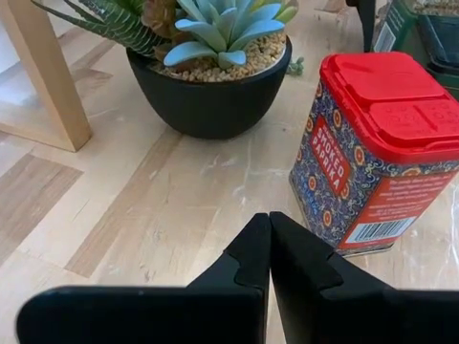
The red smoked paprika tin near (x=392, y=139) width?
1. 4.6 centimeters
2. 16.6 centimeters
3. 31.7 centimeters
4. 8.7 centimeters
4.
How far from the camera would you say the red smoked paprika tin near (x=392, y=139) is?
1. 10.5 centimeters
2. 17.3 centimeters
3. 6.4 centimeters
1.
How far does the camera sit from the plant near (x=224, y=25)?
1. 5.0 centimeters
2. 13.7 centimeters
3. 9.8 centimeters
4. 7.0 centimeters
2.
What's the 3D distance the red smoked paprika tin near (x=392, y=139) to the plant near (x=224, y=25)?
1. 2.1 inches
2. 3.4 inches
2.
